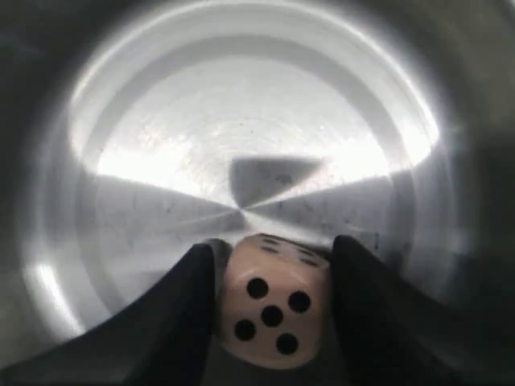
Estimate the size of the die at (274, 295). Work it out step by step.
True span ≈ 3.5 cm
Opposite edges: (258, 365), (288, 242)
Span in pixels = √((288 − 258)² + (365 − 242)²) = 127 px
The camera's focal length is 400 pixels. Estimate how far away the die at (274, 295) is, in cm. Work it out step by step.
Distance = focal length × true span / span in pixels = 400 × 3.5 / 127 = 11.0 cm
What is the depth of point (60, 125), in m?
0.136
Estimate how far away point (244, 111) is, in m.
0.133
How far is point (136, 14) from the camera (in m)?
0.130
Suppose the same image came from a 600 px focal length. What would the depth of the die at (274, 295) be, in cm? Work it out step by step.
Distance = focal length × true span / span in pixels = 600 × 3.5 / 127 = 16.5 cm
